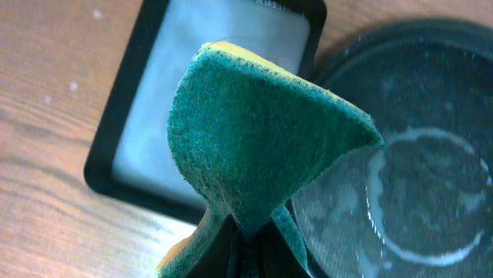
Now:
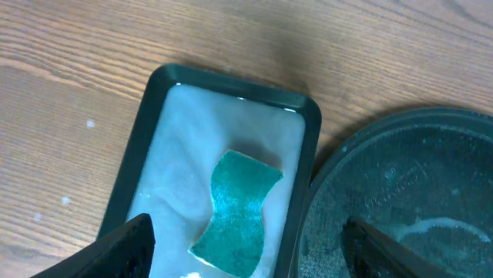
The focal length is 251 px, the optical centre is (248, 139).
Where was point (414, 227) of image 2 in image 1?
[405, 135]
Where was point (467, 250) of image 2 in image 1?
[451, 159]
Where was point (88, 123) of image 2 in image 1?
[96, 13]
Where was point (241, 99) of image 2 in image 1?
out of view
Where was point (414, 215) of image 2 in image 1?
[406, 124]
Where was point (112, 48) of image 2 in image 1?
out of view
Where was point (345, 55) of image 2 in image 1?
out of view
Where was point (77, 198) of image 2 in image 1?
[84, 85]
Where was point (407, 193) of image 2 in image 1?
[403, 103]
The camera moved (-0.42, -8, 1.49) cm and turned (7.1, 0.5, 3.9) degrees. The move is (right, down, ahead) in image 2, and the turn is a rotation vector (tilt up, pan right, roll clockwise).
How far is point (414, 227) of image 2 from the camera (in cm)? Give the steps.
Same point in image 1: (405, 135)
Lens distortion: small
Corrected for the turn = (405, 135) rotated by (-7.1, -0.5, -3.9) degrees = (403, 156)
Shift in y = 156 - 227 = -71 px
Pixels from centre = 156 - 139 = 17 px
Depth = (focal length * move down - pixels from centre * move ahead) / shift = (251 * (-8) - 17 * 1.49) / (-71) = (-2008 - 25.33) / (-71) = -2033.33 / (-71) = 28.6 cm
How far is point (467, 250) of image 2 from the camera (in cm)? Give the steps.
Same point in image 1: (451, 159)
Lens distortion: small
Corrected for the turn = (451, 159) rotated by (-7.1, -0.5, -3.9) degrees = (452, 176)
Shift in y = 176 - 250 = -74 px
Pixels from centre = 176 - 139 = 37 px
Depth = (focal length * move down - pixels from centre * move ahead) / shift = (251 * (-8) - 37 * 1.49) / (-74) = (-2008 - 55.13) / (-74) = -2063.13 / (-74) = 27.9 cm
